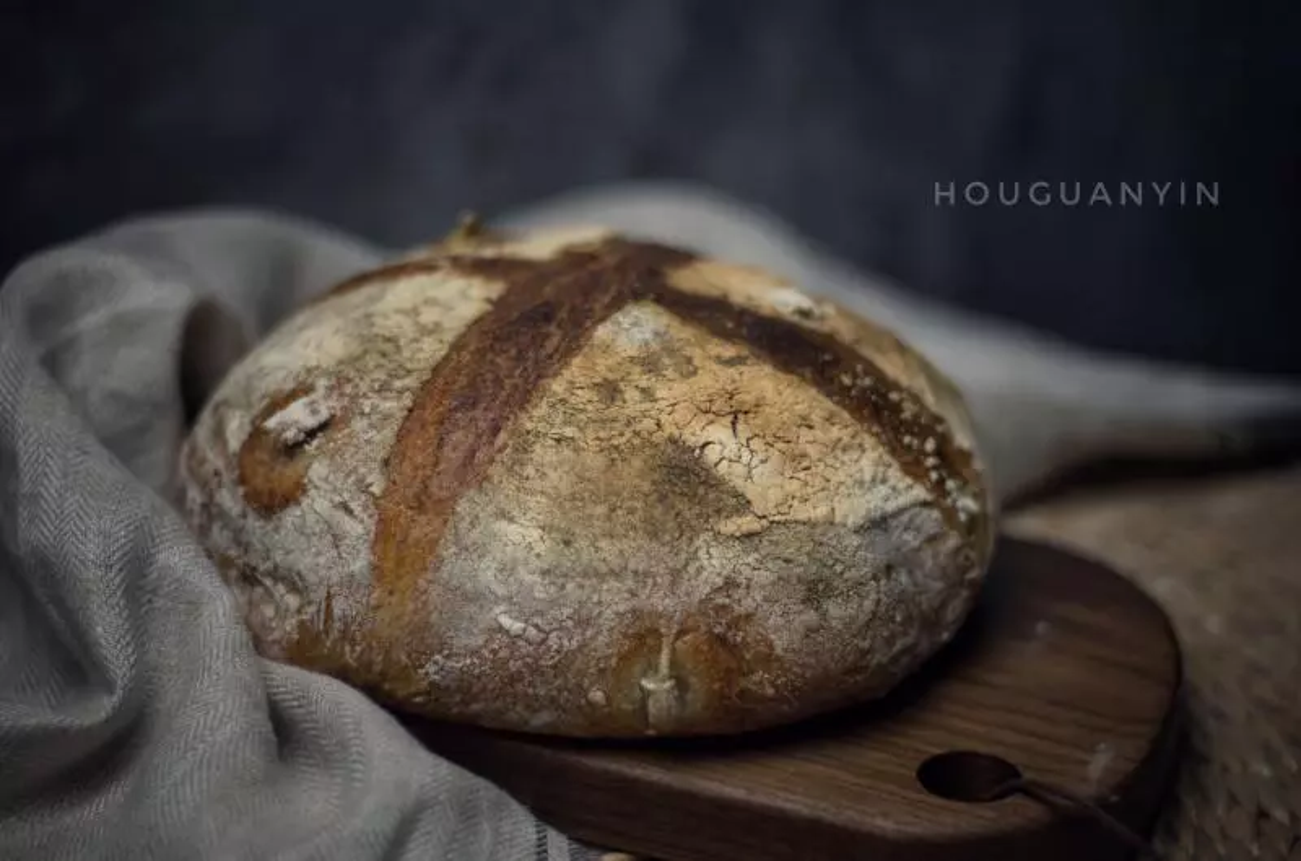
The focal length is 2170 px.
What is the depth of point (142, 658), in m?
0.570
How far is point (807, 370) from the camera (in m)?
0.602
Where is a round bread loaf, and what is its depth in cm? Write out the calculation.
Pixel: (591, 490)
Endpoints: (181, 464), (987, 523)
Span in pixels = √((987 - 181)² + (523 - 464)²) = 808 px
Physical span ≈ 21.5 cm
Distance from the camera = focal length · physical span / span in pixels = 2170 · 21.5 / 808 = 57.7 cm
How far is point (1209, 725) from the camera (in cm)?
65.0
